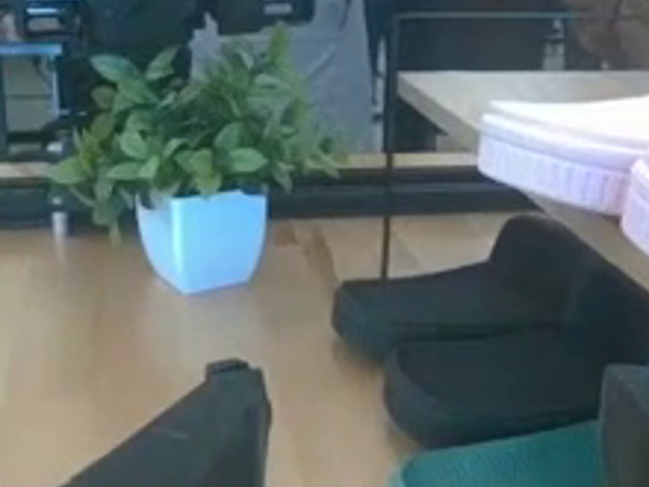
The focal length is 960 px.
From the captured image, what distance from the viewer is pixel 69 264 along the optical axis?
26.09 inches

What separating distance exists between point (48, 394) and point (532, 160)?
0.294 metres

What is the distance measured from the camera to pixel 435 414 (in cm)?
42.4

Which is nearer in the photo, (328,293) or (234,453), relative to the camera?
(234,453)

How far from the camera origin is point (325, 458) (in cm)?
43.7

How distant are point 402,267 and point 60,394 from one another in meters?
0.268

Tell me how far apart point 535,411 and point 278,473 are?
0.119 meters

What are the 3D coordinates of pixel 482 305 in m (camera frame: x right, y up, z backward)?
(0.087, -0.034, -0.523)

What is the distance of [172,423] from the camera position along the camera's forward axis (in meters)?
0.092

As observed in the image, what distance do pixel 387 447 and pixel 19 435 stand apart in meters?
0.175

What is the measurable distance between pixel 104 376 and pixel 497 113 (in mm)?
278

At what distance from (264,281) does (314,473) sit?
0.753ft

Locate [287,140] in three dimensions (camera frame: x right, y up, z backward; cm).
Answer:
(-2.1, 6.0, -56.5)

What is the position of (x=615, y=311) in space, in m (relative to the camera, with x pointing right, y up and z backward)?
(0.154, -0.036, -0.501)

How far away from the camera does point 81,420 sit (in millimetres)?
465

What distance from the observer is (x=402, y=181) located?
77.1 cm

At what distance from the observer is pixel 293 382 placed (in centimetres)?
50.9

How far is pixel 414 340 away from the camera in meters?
0.500

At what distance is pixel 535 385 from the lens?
44.9cm
